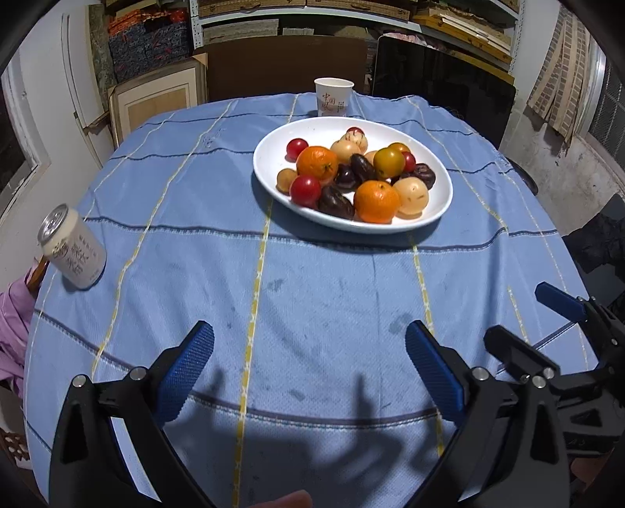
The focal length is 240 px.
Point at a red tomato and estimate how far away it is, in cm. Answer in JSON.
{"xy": [304, 191], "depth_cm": 20.5}
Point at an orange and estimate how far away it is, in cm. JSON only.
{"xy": [376, 200], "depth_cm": 21.9}
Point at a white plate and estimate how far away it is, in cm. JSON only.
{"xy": [324, 131], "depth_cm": 35.4}
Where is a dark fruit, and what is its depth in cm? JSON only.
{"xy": [333, 203], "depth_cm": 21.7}
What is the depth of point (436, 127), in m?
0.449
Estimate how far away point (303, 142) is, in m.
0.295
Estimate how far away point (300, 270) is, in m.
0.222
